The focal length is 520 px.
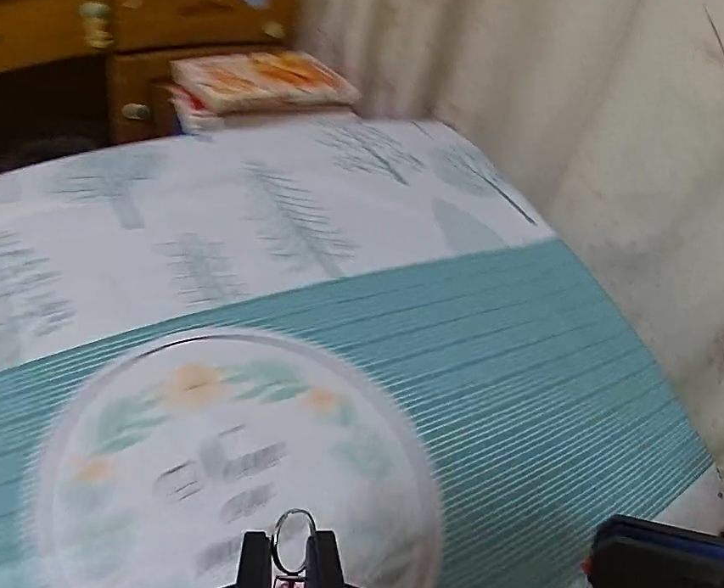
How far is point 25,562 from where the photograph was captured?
0.174 metres

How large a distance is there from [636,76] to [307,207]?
12.82 inches

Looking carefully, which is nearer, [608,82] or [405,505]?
[405,505]

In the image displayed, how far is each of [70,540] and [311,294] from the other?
20.1 centimetres

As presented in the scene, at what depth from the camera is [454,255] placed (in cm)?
39.3

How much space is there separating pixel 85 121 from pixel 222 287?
0.781m

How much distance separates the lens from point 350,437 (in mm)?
264

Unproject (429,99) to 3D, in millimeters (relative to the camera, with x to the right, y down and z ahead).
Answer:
(107, -293, 742)

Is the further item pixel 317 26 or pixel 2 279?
pixel 317 26

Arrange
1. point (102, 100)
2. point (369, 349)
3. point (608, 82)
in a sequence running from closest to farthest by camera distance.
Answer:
point (369, 349)
point (608, 82)
point (102, 100)

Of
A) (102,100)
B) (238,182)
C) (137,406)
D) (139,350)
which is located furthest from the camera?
(102,100)

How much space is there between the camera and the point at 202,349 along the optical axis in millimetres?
279

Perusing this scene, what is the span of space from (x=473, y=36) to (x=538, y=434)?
49.5 cm

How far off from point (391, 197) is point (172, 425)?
10.29 inches

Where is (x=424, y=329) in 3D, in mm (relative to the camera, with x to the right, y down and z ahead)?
(40, 22, 332)

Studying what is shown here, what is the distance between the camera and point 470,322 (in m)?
0.347

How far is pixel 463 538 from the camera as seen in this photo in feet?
0.789

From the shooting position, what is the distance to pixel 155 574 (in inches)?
7.46

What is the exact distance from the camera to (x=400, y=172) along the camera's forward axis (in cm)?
45.7

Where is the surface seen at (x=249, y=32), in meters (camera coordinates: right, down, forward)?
(-0.188, -0.511, 0.898)

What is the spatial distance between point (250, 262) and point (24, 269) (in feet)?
0.495

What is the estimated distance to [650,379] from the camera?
1.200ft
